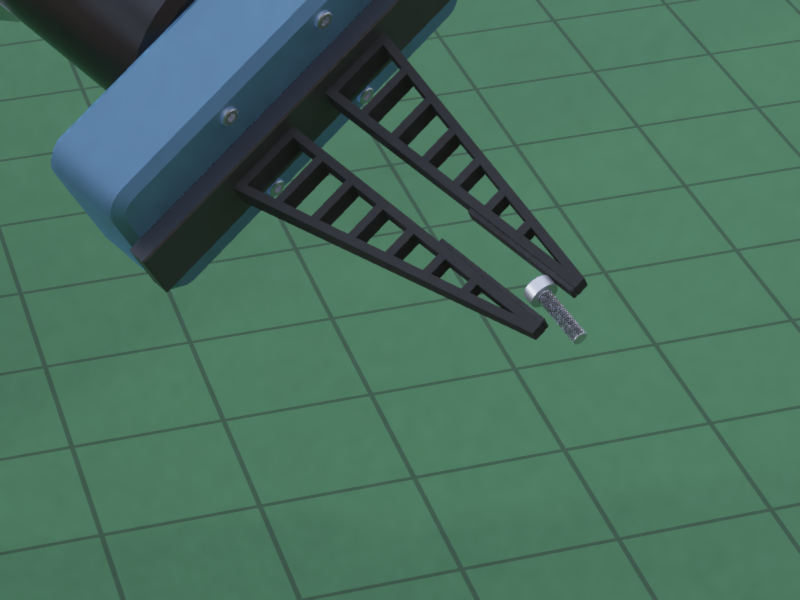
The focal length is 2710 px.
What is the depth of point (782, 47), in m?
1.142
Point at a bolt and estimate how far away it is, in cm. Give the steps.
Pixel: (546, 297)
Endpoints: (532, 281), (583, 340)
Apparent size = sqrt((583 - 532)**2 + (340 - 281)**2) = 78 px
Actual size ~ 1.9 cm
Distance = focal length * actual size / apparent size = 2710 * 1.9 / 78 = 66.0 cm
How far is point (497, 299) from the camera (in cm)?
64.8
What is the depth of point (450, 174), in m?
1.053
